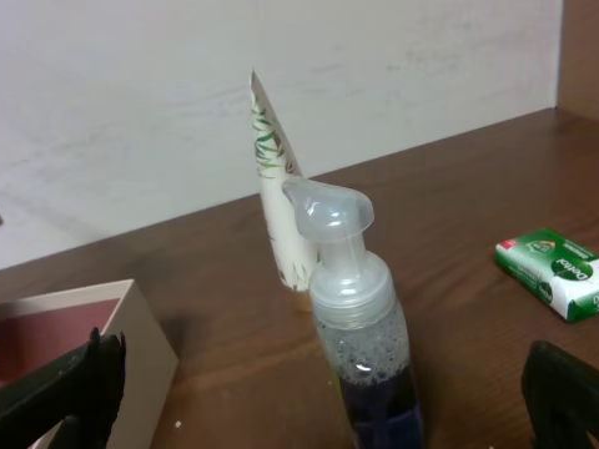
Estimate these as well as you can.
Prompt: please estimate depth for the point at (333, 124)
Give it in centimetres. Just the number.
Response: 61.1

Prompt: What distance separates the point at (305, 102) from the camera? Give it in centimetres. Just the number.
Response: 58.8

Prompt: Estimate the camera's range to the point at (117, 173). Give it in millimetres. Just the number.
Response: 581

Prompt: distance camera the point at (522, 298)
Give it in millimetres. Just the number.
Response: 320

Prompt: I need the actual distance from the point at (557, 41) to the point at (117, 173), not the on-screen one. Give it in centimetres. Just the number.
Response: 70.6

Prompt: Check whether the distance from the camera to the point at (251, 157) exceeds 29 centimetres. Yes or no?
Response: yes

